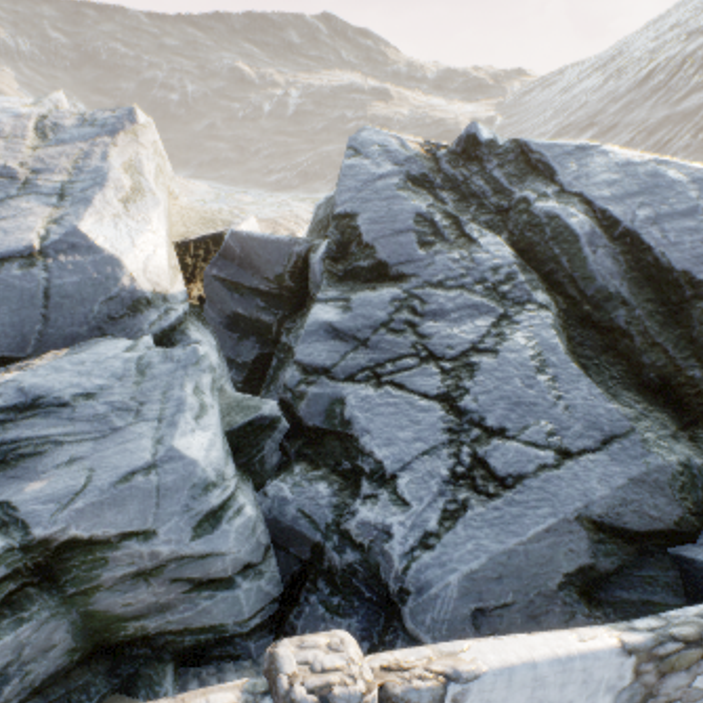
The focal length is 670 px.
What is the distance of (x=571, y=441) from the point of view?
8.77 metres

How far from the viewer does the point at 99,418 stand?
9467mm

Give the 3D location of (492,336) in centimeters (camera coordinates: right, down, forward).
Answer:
(220, -19, 1051)

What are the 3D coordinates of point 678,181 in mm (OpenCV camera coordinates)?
(5865, -2995, 12197)

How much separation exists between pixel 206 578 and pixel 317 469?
242cm

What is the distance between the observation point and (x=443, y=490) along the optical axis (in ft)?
28.3

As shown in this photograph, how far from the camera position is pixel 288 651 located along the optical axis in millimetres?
4831

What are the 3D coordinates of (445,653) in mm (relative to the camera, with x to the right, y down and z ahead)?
(764, 2450, 5239)

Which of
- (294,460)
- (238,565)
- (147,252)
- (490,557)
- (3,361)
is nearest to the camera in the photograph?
(490,557)

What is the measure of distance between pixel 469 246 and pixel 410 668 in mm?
8640

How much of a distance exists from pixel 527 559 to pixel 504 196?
8.08m

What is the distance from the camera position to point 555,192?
504 inches

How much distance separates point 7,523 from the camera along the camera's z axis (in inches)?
307

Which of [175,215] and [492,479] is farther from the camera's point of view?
[175,215]

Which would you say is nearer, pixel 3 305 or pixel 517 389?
pixel 517 389

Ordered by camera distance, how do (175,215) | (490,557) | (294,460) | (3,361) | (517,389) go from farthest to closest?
(175,215)
(3,361)
(294,460)
(517,389)
(490,557)

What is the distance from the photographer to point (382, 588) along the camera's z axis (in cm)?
843

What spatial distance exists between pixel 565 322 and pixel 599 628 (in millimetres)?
6221

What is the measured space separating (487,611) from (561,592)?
1.02m

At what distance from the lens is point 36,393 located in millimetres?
9813

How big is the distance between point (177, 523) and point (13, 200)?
913 centimetres

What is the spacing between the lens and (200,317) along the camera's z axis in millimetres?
16616

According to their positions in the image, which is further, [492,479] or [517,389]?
[517,389]
